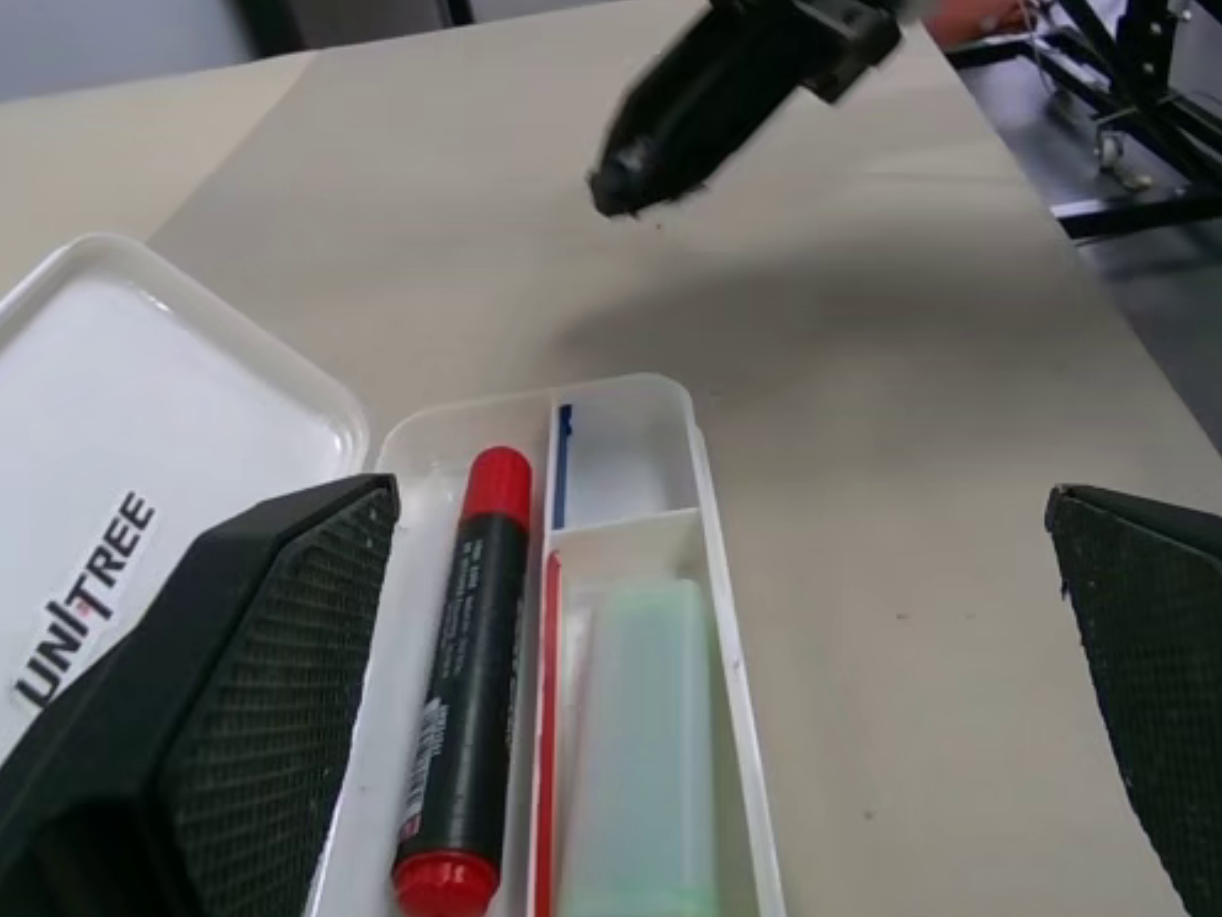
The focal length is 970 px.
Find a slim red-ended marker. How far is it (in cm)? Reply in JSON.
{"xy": [454, 807], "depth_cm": 15.9}
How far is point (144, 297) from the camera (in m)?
0.214
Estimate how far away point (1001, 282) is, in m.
0.295
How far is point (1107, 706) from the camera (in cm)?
9.3
